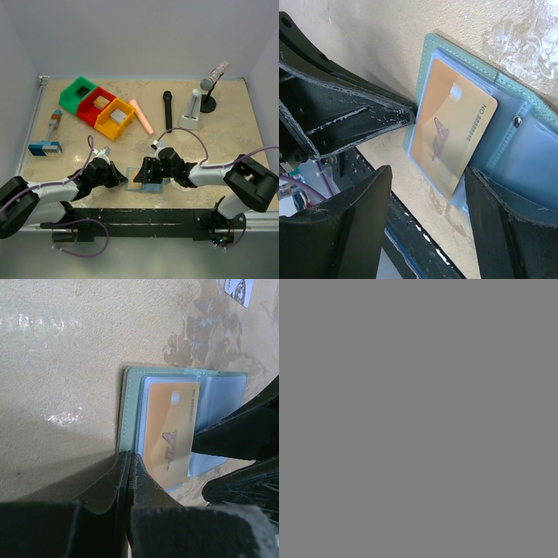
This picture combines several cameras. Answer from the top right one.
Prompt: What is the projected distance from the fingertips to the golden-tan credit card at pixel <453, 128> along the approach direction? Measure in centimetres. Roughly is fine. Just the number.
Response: 2

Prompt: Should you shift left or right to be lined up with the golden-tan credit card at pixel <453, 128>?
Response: right

